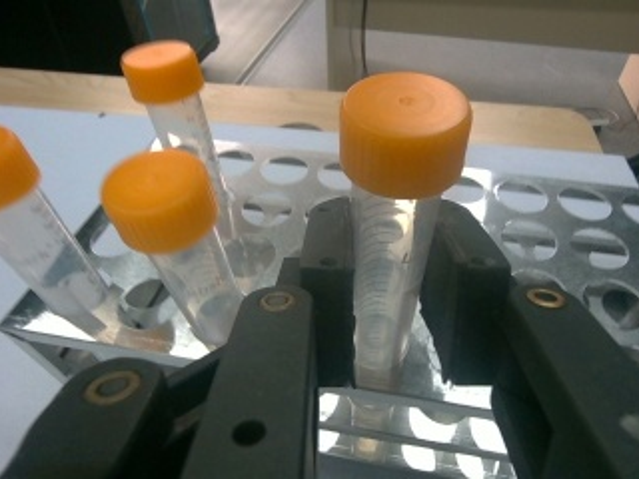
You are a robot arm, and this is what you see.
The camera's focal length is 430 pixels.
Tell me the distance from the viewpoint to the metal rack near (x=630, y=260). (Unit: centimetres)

About 13.6 centimetres

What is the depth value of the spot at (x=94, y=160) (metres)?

About 0.317 metres

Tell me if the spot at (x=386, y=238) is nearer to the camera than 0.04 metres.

No

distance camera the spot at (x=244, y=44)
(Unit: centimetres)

About 215.1 centimetres

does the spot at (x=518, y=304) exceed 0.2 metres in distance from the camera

No

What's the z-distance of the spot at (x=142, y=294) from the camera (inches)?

About 5.4 inches

